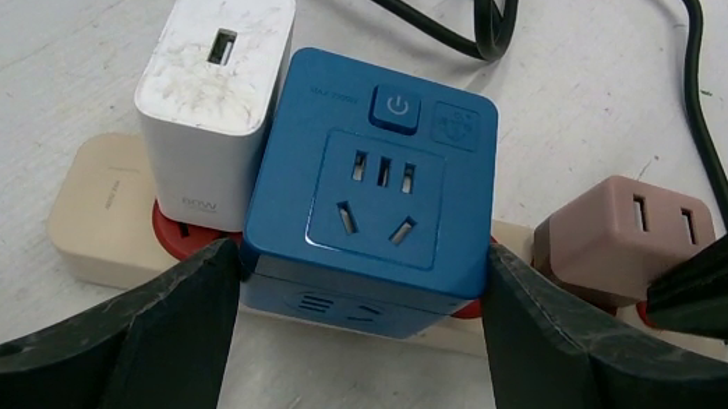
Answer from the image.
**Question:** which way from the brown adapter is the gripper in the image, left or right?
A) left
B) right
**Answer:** A

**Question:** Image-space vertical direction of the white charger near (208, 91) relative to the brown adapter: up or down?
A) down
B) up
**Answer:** B

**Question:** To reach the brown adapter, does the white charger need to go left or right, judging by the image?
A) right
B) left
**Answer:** A

